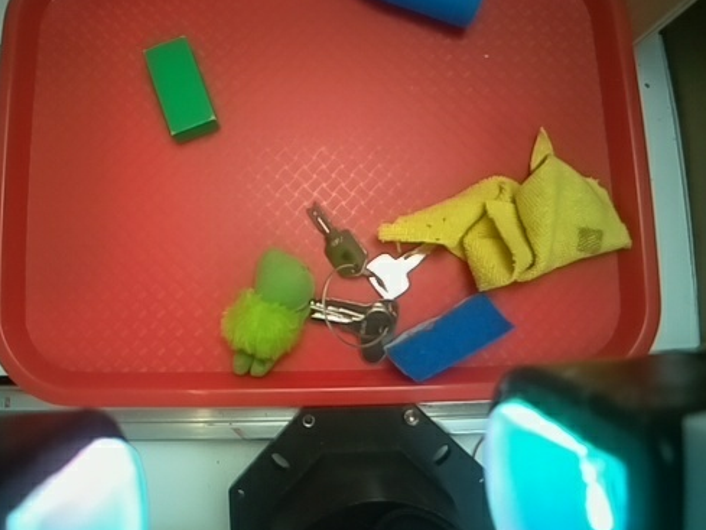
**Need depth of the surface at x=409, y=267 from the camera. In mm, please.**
306 mm

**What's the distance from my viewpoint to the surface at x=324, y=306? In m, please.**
0.299 m

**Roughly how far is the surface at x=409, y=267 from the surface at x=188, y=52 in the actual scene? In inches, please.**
7.9 in

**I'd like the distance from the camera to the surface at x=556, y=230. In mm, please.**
296 mm

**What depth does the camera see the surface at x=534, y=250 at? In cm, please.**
29.6 cm

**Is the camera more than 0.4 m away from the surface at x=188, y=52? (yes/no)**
no

